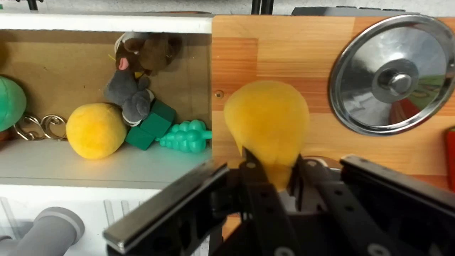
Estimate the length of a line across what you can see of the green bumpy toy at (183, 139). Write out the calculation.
Real size ≈ 3.8 cm
Edges: (183, 151), (185, 121)
Size in the image = √((185 − 183)² + (151 − 121)²) = 30 px
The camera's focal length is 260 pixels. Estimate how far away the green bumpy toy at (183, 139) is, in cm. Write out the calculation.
Depth = focal length × real size ÷ size in the image = 260 × 3.8 ÷ 30 = 32.9 cm
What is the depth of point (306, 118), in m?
0.149
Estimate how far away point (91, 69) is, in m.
0.316
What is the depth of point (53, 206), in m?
0.279
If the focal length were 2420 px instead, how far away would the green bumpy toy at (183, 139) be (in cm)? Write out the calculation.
Depth = focal length × real size ÷ size in the image = 2420 × 3.8 ÷ 30 = 306.5 cm
